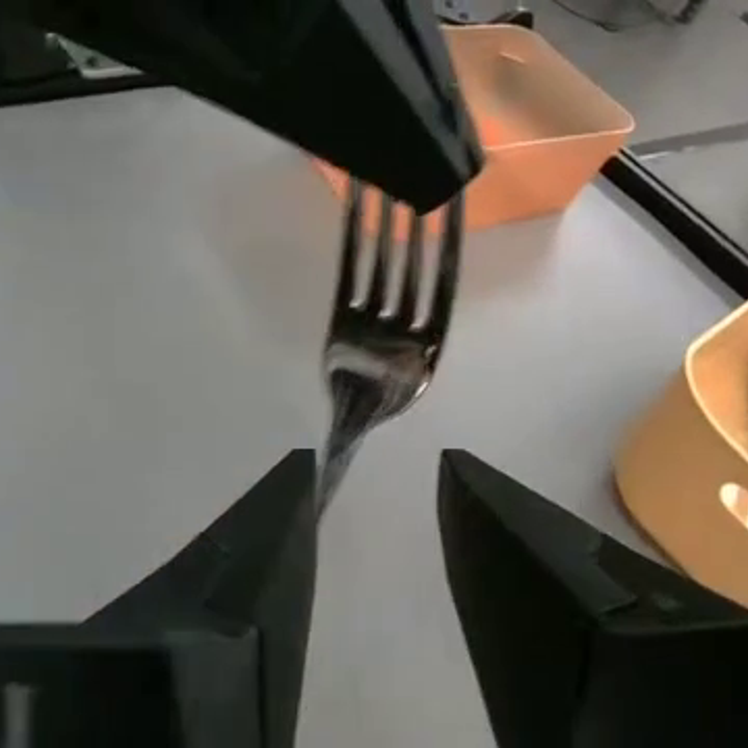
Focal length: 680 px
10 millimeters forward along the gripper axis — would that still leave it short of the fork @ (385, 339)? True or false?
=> true
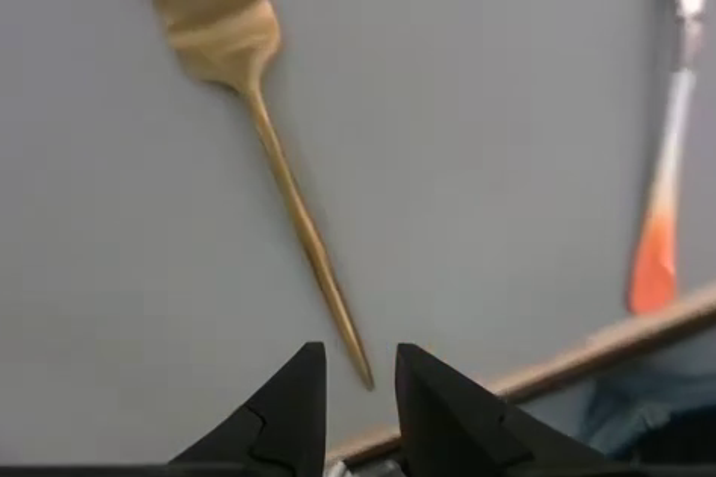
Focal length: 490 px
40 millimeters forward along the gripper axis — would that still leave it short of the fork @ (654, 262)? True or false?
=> true
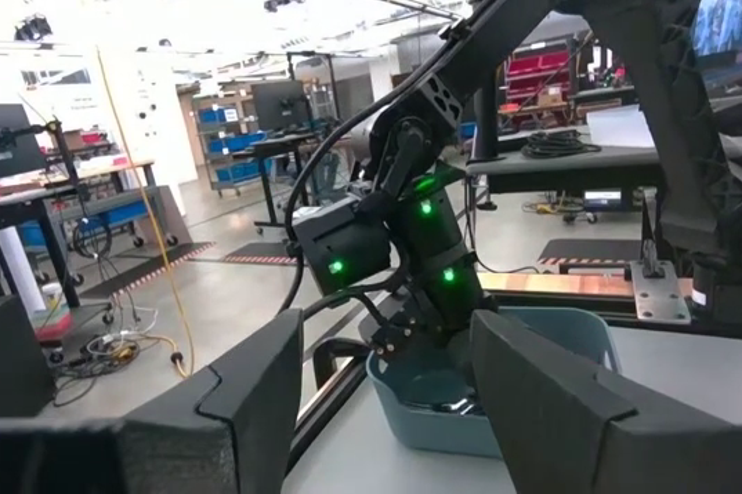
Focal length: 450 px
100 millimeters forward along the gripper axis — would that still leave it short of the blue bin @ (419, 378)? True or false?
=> true
